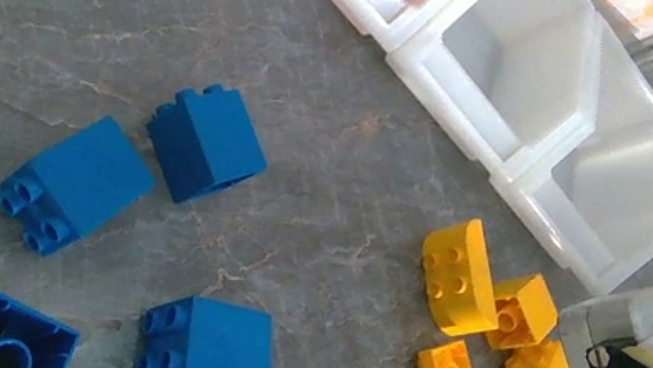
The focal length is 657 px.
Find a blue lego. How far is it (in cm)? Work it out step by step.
Location: (206, 342)
Edges: (138, 348), (272, 348)
Size in the image = 272 - 138 = 134 px
Real size ≈ 5.1 cm
Distance = focal length × real size / size in the image = 657 × 5.1 / 134 = 25.0 cm
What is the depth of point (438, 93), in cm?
40.4
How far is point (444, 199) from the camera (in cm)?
42.7
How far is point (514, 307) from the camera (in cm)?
39.1
